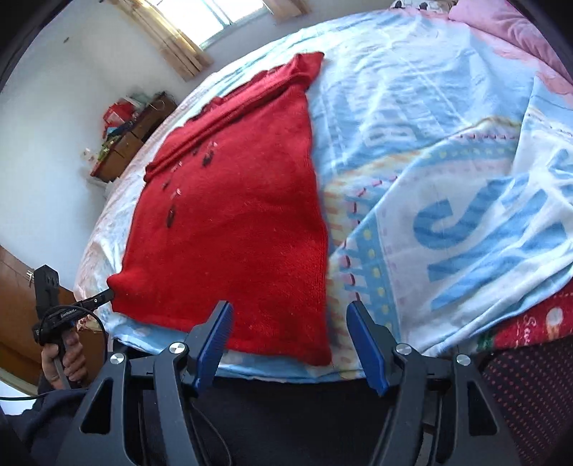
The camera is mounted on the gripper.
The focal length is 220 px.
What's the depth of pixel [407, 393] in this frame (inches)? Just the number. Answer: 1.9
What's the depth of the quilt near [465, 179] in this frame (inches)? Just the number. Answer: 3.9
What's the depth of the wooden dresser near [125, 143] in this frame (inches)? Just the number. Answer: 55.9
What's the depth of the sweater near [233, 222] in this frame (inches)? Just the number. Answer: 7.4
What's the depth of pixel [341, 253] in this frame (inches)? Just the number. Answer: 5.5
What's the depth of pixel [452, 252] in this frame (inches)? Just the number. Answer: 4.2
